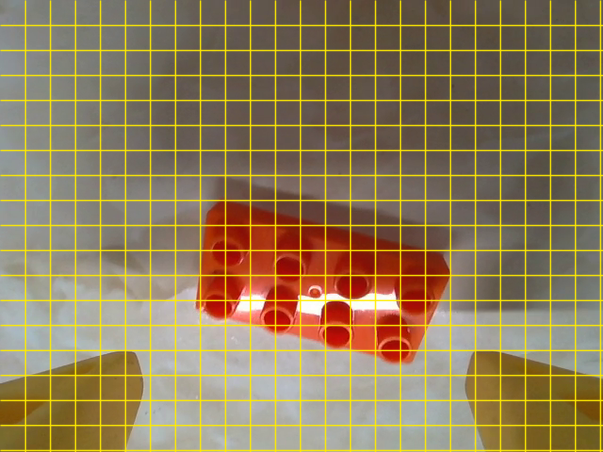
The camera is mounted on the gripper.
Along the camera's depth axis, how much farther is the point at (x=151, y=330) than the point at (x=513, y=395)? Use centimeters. approximately 4.8 centimetres
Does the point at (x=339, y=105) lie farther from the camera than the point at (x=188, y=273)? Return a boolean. false
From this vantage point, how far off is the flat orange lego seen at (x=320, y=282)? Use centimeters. approximately 10.1 centimetres
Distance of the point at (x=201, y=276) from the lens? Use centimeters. approximately 10.5 centimetres
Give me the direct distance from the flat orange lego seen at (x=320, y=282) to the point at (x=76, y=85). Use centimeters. approximately 8.2 centimetres
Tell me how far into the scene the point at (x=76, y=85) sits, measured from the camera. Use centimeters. approximately 9.4 centimetres
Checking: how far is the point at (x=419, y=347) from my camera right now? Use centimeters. approximately 11.3 centimetres
